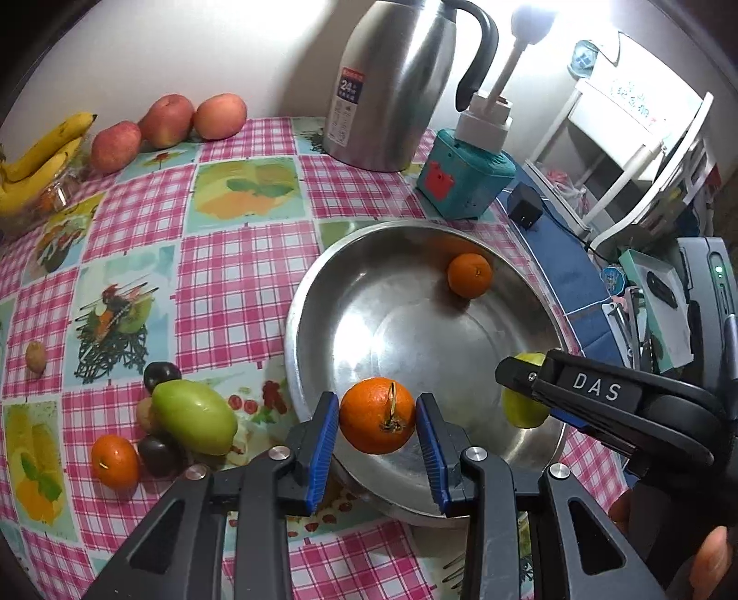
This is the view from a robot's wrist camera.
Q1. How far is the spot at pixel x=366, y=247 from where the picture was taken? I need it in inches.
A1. Somewhere near 8.4 in.

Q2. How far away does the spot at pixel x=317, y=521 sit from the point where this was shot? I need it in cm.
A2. I'd say 14.1 cm.

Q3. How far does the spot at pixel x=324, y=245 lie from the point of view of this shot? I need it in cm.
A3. Somewhere near 23.4 cm.

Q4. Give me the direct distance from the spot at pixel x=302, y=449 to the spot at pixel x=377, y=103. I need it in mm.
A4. About 312 mm apart.

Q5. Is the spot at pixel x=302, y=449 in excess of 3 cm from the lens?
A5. yes

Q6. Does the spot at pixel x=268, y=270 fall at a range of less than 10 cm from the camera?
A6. no

